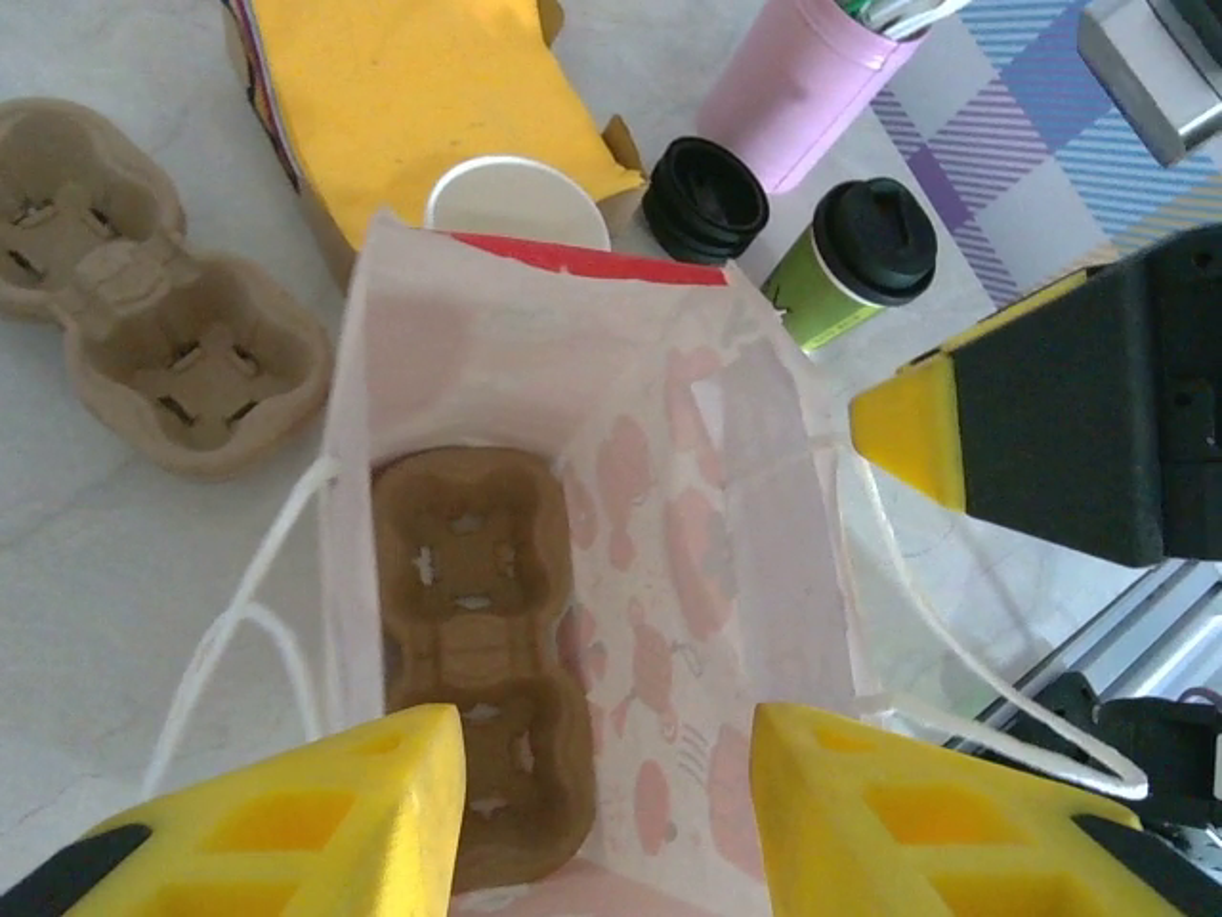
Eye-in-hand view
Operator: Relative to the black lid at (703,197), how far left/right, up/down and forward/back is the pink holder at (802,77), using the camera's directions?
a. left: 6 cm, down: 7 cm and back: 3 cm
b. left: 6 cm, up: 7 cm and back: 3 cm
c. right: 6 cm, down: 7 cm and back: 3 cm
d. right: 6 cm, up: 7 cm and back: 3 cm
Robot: d
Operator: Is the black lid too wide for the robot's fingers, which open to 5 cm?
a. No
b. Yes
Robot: b
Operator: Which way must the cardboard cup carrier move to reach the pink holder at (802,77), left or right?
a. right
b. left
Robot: a
